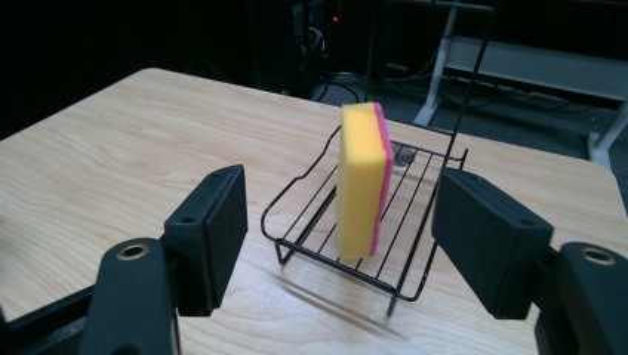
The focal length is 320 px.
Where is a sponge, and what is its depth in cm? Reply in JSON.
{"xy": [365, 161], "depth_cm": 20.1}
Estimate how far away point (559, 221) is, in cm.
33.8
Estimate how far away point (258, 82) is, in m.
1.611
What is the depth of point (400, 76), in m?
2.054
